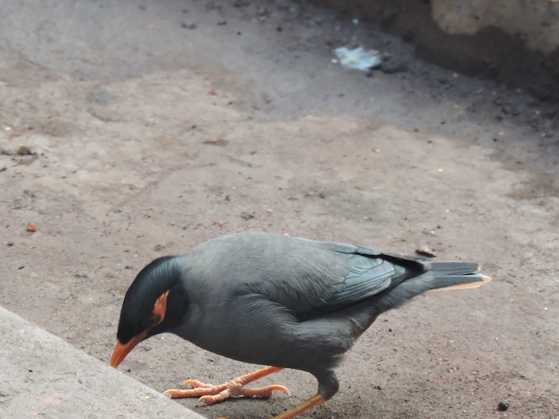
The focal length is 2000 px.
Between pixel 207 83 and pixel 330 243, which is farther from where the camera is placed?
pixel 207 83

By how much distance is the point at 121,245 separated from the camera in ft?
30.3

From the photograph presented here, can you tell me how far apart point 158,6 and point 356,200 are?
3755 mm

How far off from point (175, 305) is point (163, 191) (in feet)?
10.3

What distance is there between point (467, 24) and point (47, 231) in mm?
3887

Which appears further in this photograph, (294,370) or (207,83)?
(207,83)

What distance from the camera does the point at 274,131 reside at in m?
11.3

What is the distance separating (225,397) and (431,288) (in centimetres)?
92

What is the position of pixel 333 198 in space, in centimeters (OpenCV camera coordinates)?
(27, -5, 1024)

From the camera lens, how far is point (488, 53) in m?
12.3

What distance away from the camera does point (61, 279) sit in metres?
8.70

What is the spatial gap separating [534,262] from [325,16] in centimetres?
433

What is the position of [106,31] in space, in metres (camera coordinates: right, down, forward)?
(-1.12, -1.15, 12.87)

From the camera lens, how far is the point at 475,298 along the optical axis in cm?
908

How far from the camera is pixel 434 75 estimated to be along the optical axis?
12.5 meters

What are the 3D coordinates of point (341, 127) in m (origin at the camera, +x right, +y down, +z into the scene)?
(0.36, -0.47, 11.55)

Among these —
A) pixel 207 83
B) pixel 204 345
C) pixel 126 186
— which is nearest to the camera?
pixel 204 345

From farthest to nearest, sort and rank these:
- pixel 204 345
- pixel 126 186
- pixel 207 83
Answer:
1. pixel 207 83
2. pixel 126 186
3. pixel 204 345

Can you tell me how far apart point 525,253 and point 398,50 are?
11.2ft

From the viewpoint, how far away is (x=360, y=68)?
12.7 m

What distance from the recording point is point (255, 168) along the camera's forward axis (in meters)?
10.6

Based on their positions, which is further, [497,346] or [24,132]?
[24,132]

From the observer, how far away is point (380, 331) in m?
8.62
